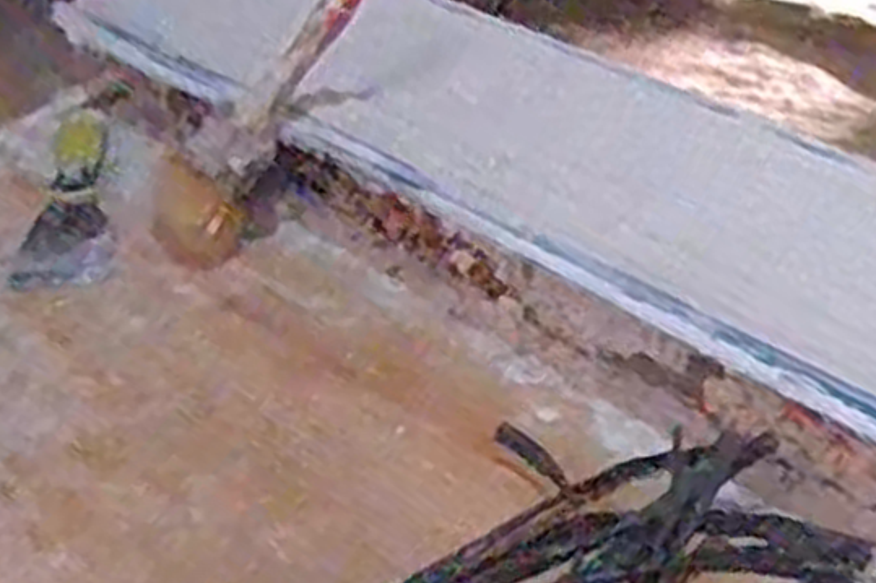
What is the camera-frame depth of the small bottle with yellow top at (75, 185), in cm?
80.9
